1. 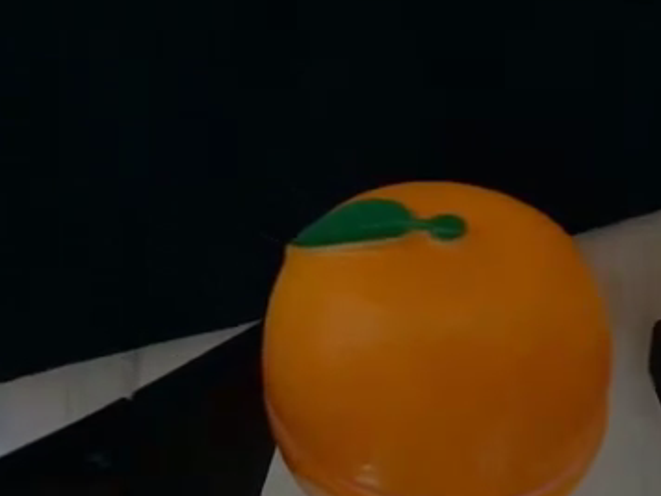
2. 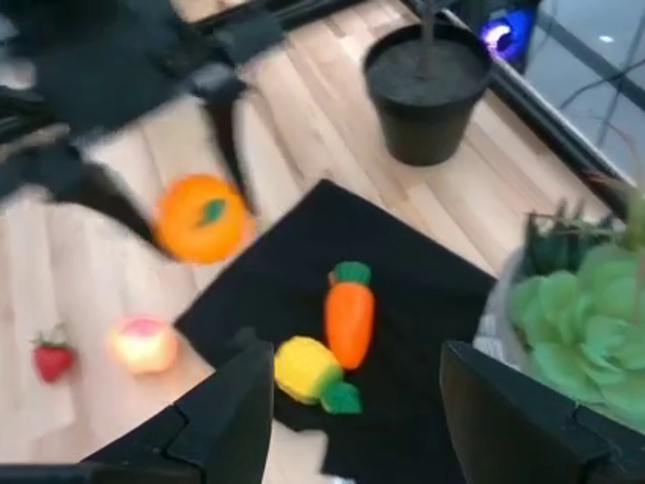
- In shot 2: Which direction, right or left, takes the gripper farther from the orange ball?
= right
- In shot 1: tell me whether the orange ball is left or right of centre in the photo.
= right
